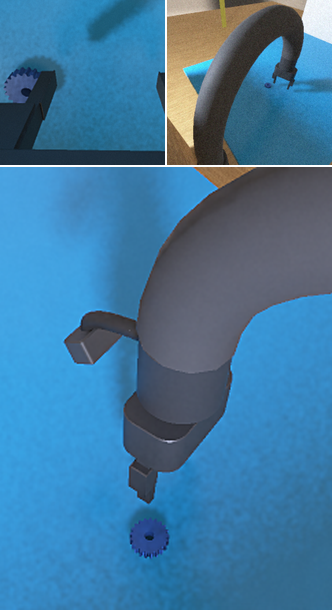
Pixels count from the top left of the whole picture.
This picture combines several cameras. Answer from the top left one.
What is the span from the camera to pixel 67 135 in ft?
0.640

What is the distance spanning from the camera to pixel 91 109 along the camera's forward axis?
172 millimetres

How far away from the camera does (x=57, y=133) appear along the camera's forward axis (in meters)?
0.195

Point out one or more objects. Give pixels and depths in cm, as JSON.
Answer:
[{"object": "gear", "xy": [19, 83], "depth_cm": 15.2}]

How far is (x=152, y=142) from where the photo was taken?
0.189 meters
